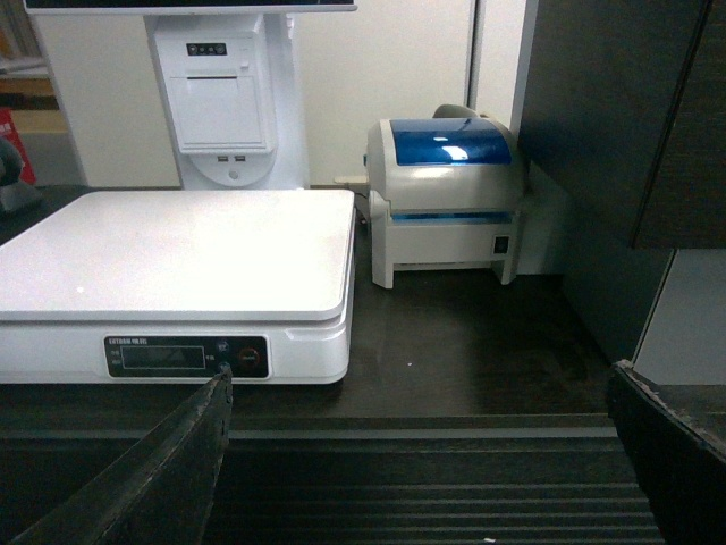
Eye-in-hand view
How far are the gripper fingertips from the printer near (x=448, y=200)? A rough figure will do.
around 42 cm
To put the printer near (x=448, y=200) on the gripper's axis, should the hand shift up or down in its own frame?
down
